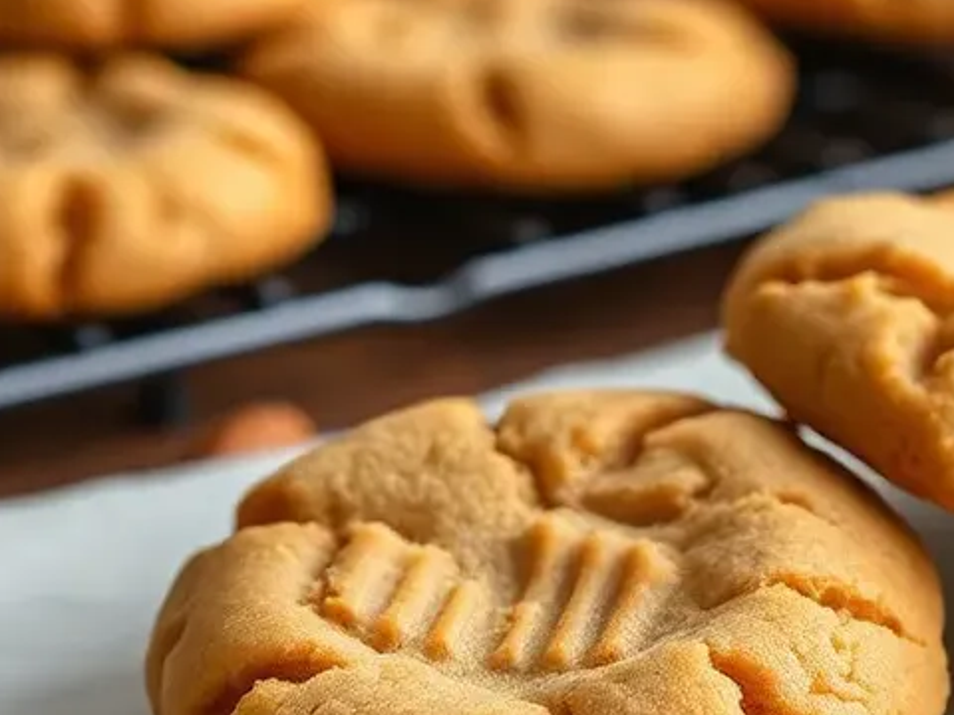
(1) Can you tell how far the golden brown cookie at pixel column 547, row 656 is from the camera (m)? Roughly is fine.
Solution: approximately 0.39 m
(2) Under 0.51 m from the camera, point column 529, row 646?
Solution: yes
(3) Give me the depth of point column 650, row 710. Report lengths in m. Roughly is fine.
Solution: approximately 0.38 m
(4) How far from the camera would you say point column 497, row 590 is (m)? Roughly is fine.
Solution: approximately 0.40 m
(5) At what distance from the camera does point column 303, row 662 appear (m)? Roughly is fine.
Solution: approximately 0.39 m
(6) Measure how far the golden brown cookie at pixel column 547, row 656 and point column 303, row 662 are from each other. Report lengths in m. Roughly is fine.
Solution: approximately 0.02 m
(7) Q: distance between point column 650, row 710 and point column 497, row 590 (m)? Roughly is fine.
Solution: approximately 0.03 m
